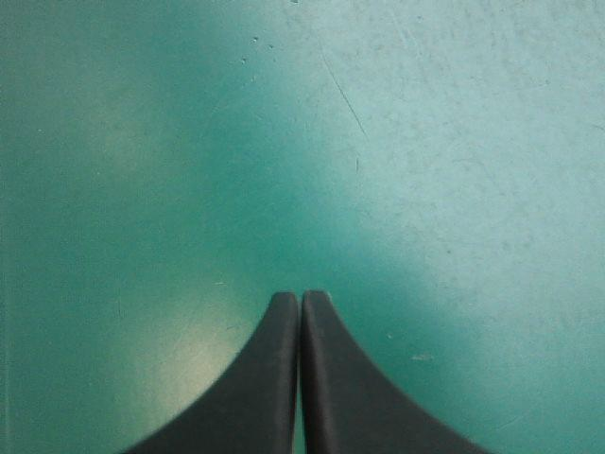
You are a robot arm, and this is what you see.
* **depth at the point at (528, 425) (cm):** 20.9
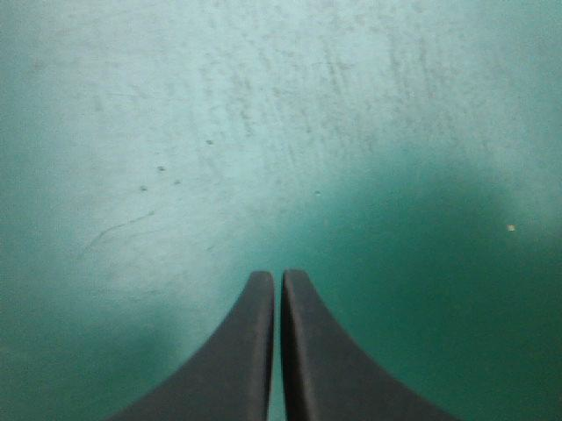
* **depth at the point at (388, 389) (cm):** 6.6
